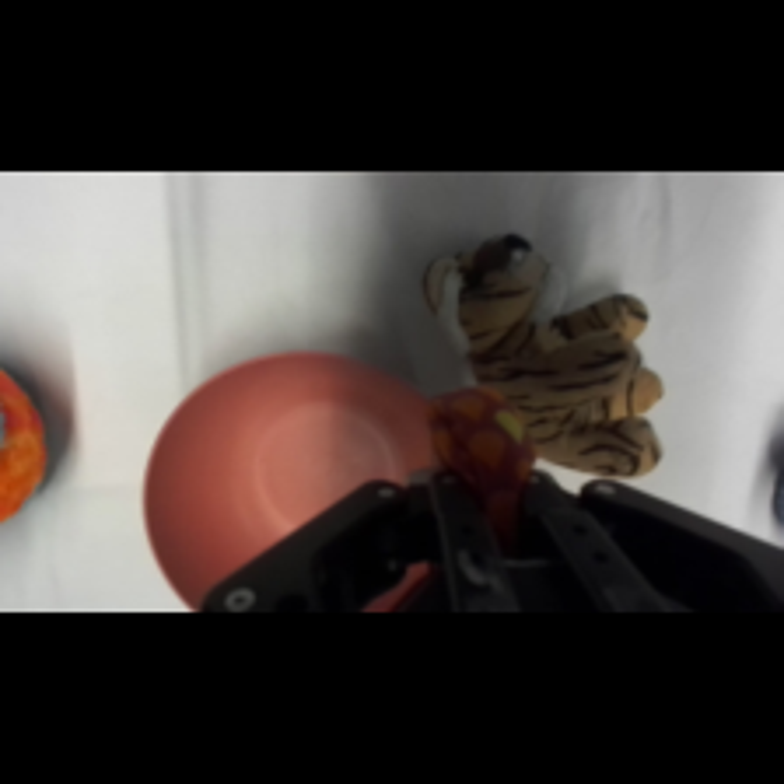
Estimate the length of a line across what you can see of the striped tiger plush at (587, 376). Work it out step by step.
Actual size ≈ 12.7 cm
Edges: (483, 247), (657, 462)
Apparent size = √((657 - 483)² + (462 - 247)²) = 277 px
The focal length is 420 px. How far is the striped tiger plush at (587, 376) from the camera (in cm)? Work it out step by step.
Distance = focal length · actual size / apparent size = 420 · 12.7 / 277 = 19.3 cm
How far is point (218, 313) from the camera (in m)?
0.256
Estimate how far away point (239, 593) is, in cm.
8.4
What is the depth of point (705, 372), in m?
0.257
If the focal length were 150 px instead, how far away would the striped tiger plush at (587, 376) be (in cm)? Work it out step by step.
Distance = focal length · actual size / apparent size = 150 · 12.7 / 277 = 6.9 cm
